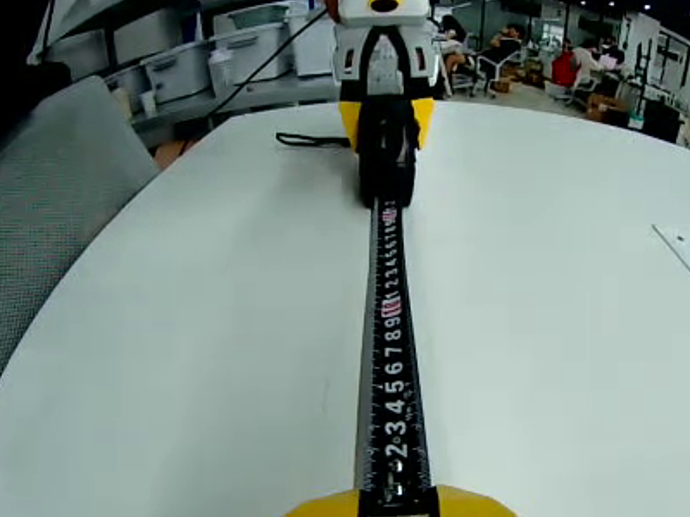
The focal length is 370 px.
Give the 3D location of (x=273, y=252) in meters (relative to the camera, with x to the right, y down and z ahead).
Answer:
(-0.051, -0.005, 0.256)

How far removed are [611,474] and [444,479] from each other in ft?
0.252

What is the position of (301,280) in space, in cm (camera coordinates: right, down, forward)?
(-2.8, 1.3, 22.8)

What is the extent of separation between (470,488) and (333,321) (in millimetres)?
112

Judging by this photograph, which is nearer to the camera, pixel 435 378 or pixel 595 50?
pixel 435 378

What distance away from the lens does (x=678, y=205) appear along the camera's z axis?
30.3cm

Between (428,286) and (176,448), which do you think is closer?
(176,448)

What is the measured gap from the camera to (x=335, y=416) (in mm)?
149

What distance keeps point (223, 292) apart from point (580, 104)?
17.349ft

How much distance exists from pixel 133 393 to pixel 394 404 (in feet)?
0.467

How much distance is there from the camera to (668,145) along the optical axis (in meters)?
0.550

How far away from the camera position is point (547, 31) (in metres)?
4.382

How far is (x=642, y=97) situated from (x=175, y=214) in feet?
17.010

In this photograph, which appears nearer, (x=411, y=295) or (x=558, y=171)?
(x=411, y=295)

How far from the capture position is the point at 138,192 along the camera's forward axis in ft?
1.422

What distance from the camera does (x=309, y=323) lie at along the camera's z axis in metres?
0.197

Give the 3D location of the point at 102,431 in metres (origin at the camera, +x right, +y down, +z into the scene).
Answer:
(-0.135, 0.083, 0.148)

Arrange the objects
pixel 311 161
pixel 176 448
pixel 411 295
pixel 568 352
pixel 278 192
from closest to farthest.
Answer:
pixel 176 448 < pixel 568 352 < pixel 411 295 < pixel 278 192 < pixel 311 161

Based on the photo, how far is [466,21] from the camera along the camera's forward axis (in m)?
4.637

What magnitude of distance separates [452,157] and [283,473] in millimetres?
354

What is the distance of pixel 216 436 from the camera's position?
0.145 metres

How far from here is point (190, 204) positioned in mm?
348

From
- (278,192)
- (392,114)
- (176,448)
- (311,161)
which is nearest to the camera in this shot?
(176,448)
